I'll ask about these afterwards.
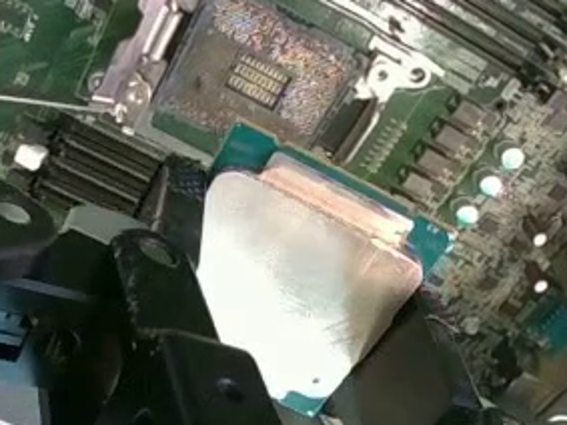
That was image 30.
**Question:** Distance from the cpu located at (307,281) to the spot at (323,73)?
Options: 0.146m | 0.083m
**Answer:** 0.146m

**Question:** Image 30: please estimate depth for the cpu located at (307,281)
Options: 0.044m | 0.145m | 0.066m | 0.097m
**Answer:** 0.145m

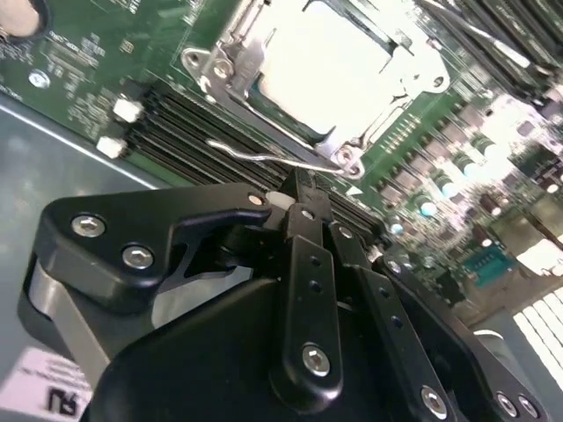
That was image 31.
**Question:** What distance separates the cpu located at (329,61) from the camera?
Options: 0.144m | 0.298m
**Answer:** 0.144m

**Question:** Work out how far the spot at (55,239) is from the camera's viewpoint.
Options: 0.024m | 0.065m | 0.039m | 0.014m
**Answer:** 0.065m

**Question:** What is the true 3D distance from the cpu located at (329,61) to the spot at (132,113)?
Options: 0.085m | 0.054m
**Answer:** 0.085m

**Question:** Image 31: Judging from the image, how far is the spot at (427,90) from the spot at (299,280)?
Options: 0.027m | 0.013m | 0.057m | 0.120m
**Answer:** 0.120m

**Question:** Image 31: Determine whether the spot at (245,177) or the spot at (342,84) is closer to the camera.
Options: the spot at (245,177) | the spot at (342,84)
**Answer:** the spot at (342,84)

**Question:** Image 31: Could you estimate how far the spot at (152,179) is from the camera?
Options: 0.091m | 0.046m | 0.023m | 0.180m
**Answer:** 0.180m

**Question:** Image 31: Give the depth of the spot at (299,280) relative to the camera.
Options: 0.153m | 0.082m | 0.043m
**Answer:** 0.082m

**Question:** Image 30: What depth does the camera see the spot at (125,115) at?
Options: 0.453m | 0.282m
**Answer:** 0.282m

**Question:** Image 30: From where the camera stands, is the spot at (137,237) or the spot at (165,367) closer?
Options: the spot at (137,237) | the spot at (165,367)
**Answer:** the spot at (165,367)

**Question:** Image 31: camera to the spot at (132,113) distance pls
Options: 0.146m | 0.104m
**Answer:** 0.146m

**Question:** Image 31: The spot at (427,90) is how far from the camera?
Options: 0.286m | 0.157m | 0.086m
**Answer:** 0.157m

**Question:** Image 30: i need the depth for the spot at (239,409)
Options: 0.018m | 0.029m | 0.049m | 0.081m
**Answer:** 0.081m

